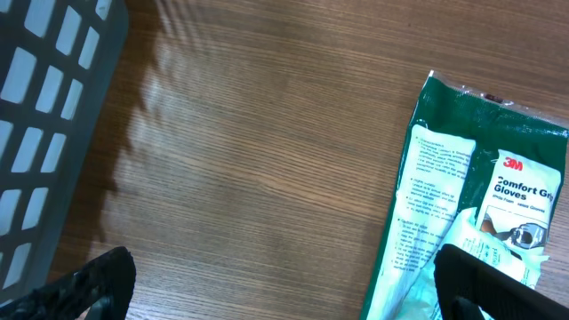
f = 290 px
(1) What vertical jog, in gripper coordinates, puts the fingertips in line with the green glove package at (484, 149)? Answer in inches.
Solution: Down by 0.9 inches
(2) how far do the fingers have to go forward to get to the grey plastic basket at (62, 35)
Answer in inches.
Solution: 4.3 inches
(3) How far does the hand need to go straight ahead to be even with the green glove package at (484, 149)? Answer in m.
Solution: 0.143 metres
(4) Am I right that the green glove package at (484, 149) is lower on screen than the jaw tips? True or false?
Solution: False
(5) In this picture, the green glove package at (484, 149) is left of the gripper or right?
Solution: Right
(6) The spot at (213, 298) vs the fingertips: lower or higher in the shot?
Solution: Lower
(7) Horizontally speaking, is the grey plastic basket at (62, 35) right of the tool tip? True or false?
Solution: False
